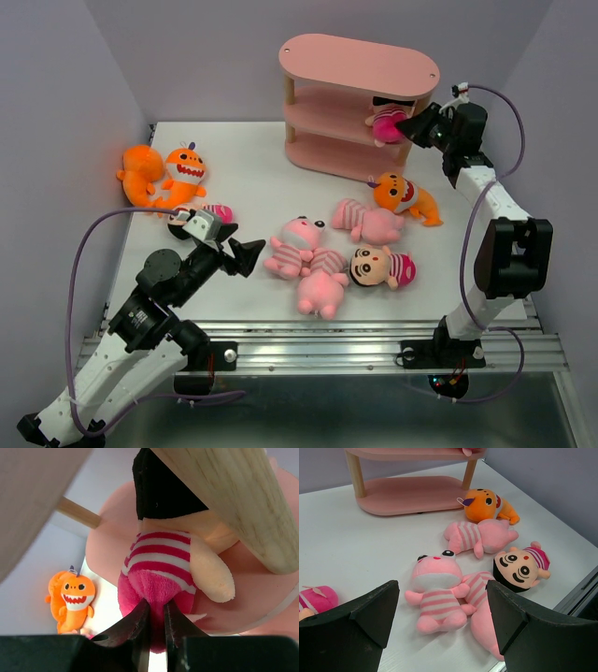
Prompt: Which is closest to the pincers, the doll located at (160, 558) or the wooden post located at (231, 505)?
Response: It's the doll.

